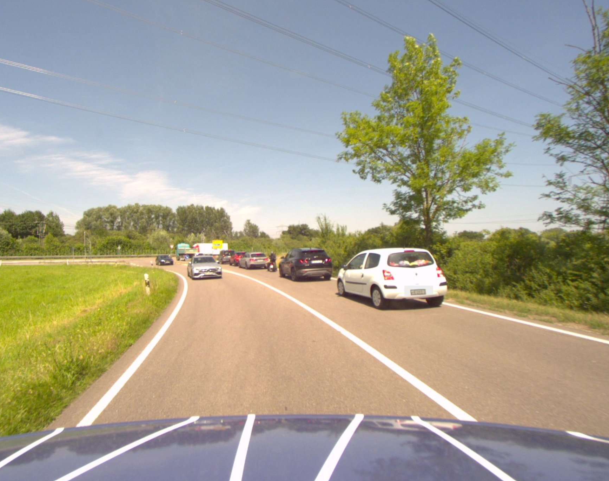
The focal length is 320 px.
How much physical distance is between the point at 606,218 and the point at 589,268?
127cm

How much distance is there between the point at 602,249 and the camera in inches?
346

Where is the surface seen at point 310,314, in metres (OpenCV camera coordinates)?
(0.07, 1.91, 8.28)

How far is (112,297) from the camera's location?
13334 mm

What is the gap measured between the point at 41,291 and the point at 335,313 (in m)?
20.2

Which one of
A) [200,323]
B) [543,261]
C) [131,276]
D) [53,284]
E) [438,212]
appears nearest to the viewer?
[200,323]

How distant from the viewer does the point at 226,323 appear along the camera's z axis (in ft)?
24.1

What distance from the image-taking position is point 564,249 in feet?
35.3

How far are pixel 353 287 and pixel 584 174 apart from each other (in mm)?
6490

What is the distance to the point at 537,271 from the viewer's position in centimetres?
968

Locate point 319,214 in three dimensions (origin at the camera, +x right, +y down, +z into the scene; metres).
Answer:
(0.89, -2.09, 26.79)

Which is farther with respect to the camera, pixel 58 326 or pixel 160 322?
pixel 58 326

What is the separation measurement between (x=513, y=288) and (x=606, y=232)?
227cm

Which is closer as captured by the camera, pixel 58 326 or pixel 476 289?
pixel 58 326

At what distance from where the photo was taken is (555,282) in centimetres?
938

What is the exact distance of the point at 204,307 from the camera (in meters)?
9.51

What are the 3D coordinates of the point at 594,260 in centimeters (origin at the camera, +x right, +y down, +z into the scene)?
(685, 52, 909)

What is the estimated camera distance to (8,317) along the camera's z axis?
34.8ft

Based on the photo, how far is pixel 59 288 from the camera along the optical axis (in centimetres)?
1909

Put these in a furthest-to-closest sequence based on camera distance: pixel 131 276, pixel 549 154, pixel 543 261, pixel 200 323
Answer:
pixel 131 276 > pixel 543 261 > pixel 549 154 > pixel 200 323

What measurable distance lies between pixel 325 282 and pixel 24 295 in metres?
16.4

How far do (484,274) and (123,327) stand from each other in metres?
11.3
